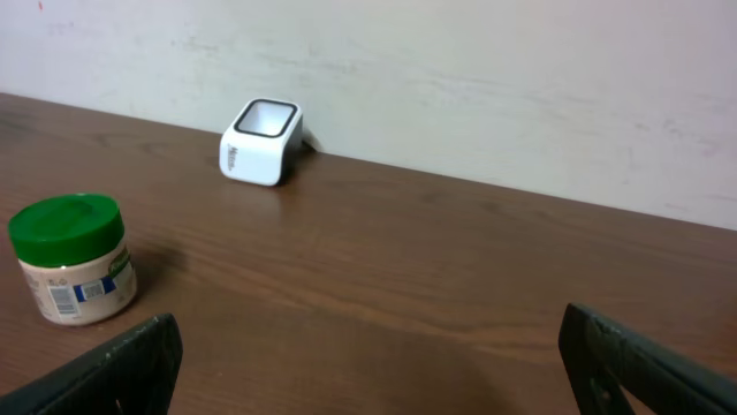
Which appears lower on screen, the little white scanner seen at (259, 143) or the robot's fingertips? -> The robot's fingertips
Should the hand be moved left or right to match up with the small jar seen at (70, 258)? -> Left
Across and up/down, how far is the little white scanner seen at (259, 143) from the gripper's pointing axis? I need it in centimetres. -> 14.0cm to the left; 5.7cm down
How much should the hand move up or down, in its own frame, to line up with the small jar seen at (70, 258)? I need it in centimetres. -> 6.8cm down
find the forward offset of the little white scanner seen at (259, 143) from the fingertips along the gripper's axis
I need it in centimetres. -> ~40.4cm
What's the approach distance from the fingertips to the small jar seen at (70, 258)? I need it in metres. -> ~0.144m
